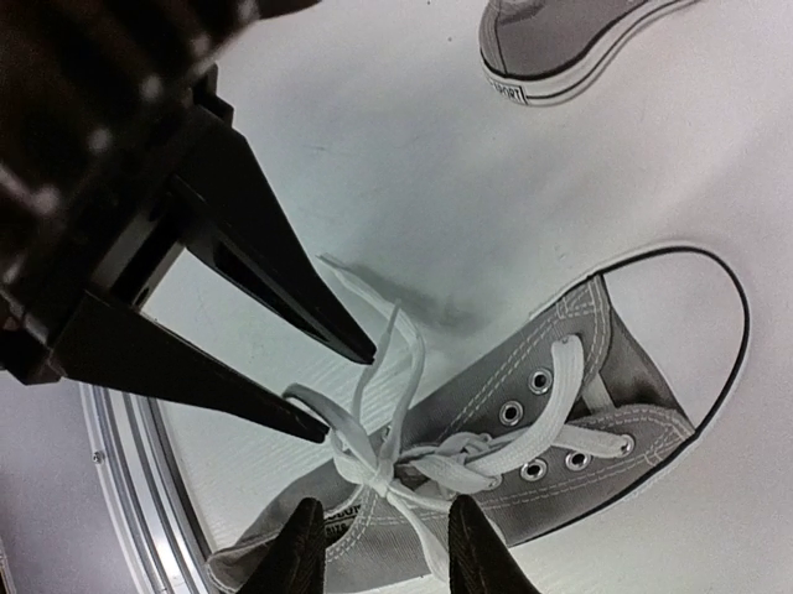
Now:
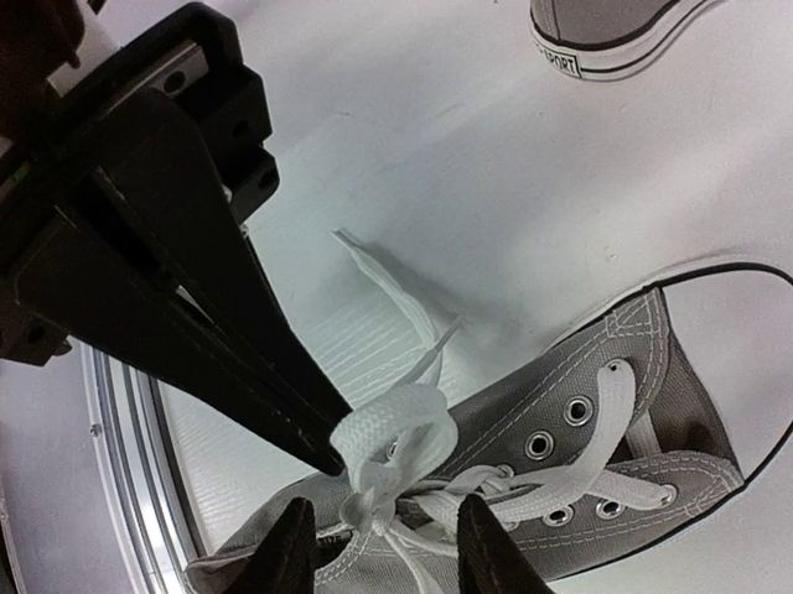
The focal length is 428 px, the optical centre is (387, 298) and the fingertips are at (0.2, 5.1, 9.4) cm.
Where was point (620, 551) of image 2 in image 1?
[594, 501]
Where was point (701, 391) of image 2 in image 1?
[644, 355]
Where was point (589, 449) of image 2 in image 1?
[549, 408]
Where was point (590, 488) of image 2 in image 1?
[556, 440]
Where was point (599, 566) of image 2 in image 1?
[579, 518]
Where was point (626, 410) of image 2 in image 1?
[577, 374]
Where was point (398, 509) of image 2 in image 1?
[397, 473]
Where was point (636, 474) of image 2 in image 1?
[595, 427]
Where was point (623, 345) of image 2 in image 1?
[572, 323]
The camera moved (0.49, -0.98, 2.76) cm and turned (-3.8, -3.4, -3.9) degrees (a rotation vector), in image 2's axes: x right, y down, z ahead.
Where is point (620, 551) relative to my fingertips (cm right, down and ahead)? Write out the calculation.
Same point in image 1: (594, 501)
Lens distortion: too large to triangulate
Depth by eye ≈ 10.8 cm
Right of the camera ≈ 7.6 cm
Down from the camera ≈ 8.3 cm
From the fingertips = (right, down, depth) − fingertips = (7.6, 8.3, 10.8) − (0.2, 5.1, 9.4) = (7.4, 3.2, 1.4) cm
Is that point where the fingertips would close? no
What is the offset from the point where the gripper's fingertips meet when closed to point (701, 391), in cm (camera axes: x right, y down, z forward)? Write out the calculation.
Same point in image 1: (644, 355)
Lens distortion: too large to triangulate
Depth by eye ≈ 10.1 cm
Right of the camera ≈ 9.3 cm
Down from the camera ≈ 2.8 cm
From the fingertips = (right, down, depth) − fingertips = (9.3, 2.8, 10.1) − (0.2, 5.1, 9.4) = (9.1, -2.3, 0.7) cm
Is that point where the fingertips would close? no
